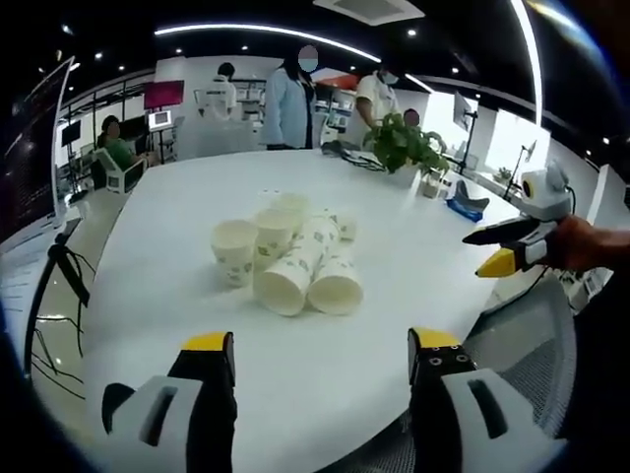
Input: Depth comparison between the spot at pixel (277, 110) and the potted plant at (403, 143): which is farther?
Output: The spot at pixel (277, 110)
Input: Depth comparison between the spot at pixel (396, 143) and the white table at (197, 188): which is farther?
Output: The spot at pixel (396, 143)
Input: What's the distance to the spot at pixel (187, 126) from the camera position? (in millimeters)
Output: 804 mm
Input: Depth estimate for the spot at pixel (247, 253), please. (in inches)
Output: 11 in
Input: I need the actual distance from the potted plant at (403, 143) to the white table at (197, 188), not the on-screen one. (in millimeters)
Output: 772 mm
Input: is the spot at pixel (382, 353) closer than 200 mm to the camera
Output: No
